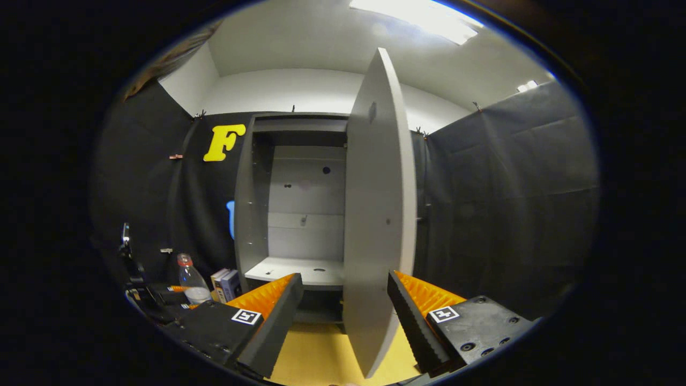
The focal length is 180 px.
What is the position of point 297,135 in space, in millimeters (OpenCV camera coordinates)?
(-178, -262, 589)

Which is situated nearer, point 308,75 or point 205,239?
point 205,239

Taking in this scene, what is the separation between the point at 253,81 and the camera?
104.9 cm

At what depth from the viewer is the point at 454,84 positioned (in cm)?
127.2

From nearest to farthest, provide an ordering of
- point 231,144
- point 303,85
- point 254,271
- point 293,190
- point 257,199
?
point 254,271, point 257,199, point 293,190, point 231,144, point 303,85

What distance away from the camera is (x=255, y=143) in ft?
1.768

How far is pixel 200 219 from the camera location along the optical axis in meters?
0.729

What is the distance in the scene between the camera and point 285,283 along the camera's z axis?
11.8 centimetres

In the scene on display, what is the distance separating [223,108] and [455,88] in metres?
2.420

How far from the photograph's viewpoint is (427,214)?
45.03 inches

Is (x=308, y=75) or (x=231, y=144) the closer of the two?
(x=231, y=144)

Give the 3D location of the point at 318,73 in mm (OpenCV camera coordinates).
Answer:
(-254, -1364, 1242)

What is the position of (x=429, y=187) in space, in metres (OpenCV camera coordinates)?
(0.637, -0.078, 1.177)

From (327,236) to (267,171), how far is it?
40.2cm

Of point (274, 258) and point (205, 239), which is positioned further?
point (205, 239)

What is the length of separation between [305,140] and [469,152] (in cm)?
97.0

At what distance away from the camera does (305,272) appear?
506 mm

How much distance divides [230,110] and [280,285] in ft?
4.715

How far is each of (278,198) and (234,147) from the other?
56.1cm

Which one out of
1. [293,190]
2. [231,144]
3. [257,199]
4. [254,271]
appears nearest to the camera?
[254,271]

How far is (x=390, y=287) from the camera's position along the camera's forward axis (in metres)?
0.127

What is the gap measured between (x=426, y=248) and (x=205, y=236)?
4.729 feet

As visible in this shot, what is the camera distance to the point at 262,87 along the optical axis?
3.471 ft
